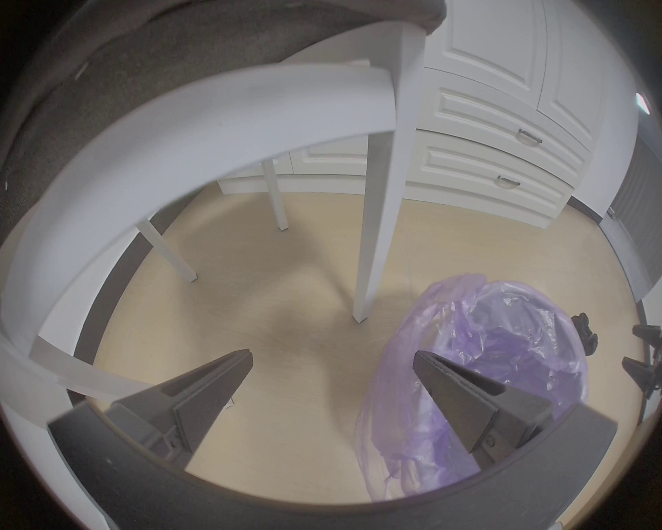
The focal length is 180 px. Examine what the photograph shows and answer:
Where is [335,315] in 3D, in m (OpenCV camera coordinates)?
(0.011, 0.109, 0.383)

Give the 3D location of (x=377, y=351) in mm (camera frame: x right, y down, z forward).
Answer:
(93, 172, 331)

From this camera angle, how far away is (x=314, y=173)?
0.609 metres

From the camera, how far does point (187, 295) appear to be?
431 mm

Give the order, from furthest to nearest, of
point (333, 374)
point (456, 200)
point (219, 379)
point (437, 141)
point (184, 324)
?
point (456, 200) > point (437, 141) > point (184, 324) > point (333, 374) > point (219, 379)

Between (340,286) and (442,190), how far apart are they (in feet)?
1.747

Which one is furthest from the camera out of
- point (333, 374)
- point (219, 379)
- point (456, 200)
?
point (456, 200)

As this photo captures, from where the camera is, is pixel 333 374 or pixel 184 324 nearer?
pixel 333 374

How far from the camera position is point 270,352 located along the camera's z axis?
1.115ft

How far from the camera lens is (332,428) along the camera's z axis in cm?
24.9

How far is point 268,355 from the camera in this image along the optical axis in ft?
1.101

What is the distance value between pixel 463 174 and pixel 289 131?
2.262 feet

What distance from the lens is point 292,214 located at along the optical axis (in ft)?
2.005

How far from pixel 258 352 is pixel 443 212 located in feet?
2.394

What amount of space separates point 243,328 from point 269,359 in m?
0.097

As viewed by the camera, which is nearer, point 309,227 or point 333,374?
point 333,374

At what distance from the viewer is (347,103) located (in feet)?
0.224

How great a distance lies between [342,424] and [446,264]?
1.503 ft

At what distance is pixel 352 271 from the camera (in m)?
0.452

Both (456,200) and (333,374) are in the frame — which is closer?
(333,374)

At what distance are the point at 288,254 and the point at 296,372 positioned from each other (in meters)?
0.308

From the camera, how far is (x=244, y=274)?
0.464 meters

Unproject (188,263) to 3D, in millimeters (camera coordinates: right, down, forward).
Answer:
(-478, -8, 505)
